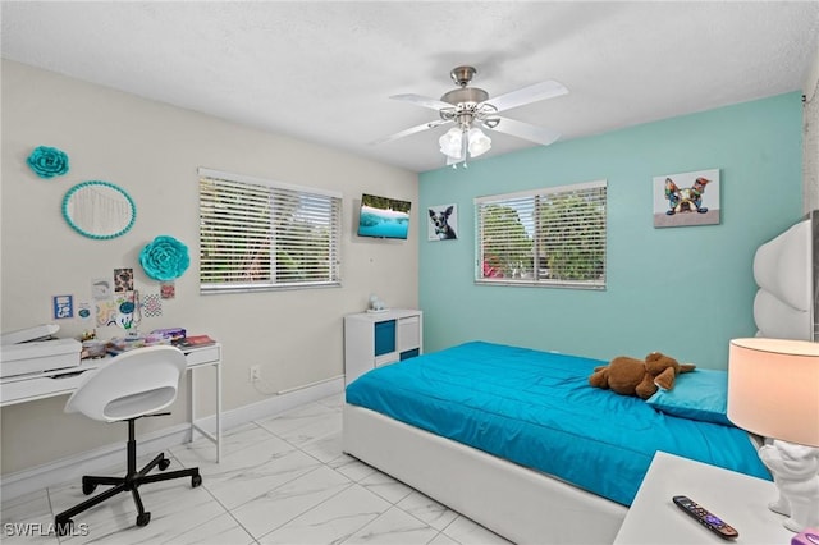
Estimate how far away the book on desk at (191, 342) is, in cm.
270.5
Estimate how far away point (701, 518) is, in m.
1.03
